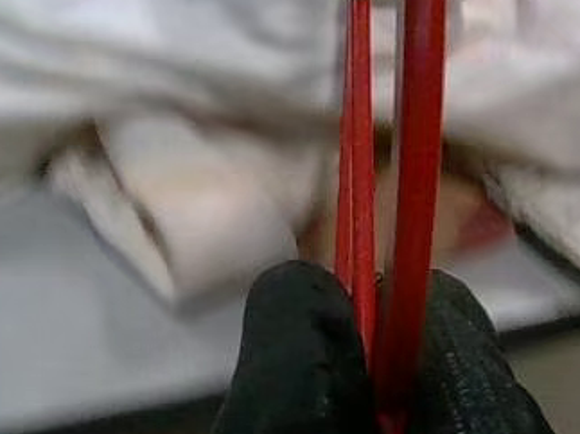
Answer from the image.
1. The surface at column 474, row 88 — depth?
195 millimeters
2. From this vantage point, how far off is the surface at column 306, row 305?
74 millimeters
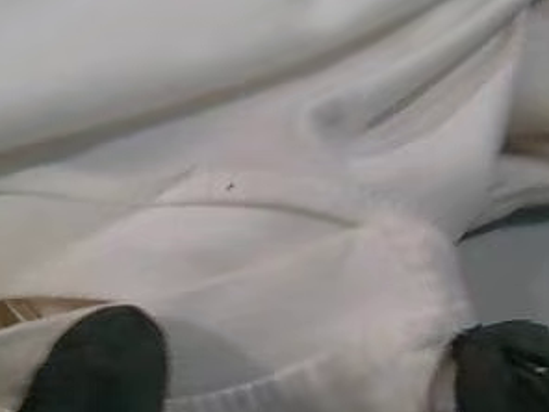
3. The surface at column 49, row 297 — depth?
117 millimeters
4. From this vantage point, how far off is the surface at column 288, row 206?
118 millimeters
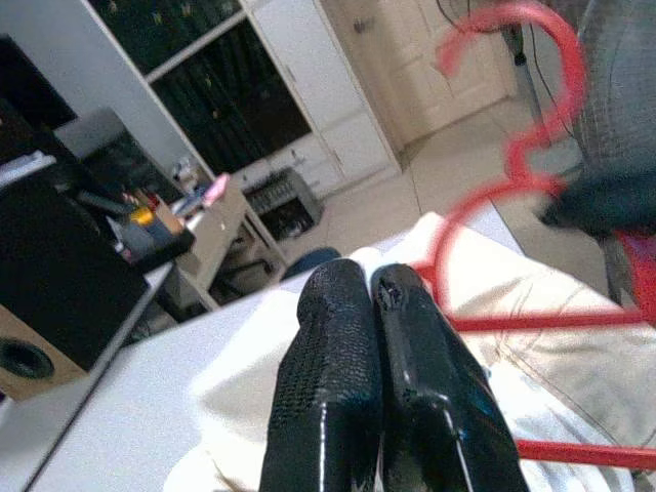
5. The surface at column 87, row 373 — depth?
780 millimeters
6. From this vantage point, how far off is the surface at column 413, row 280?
79 millimeters
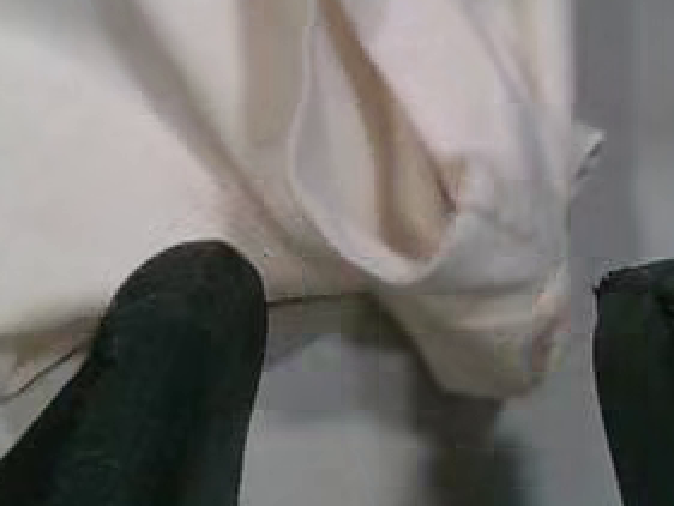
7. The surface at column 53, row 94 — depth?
153 millimeters
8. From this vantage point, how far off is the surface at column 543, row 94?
138 millimeters
